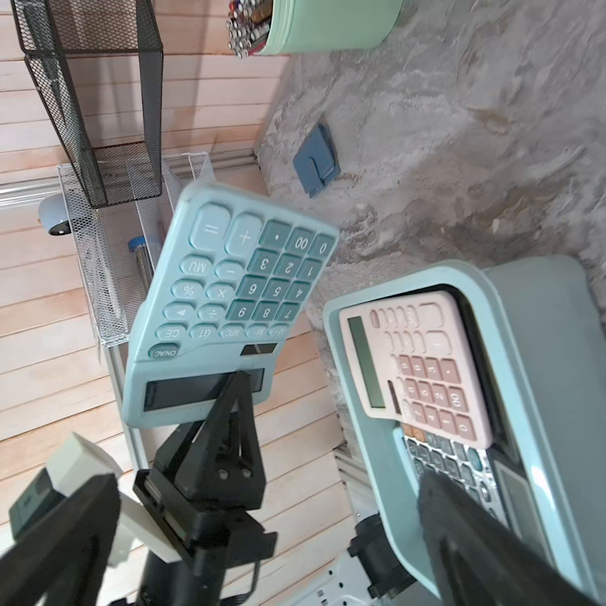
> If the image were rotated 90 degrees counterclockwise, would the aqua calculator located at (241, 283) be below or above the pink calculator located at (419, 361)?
below
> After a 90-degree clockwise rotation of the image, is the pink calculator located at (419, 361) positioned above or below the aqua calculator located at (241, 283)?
below
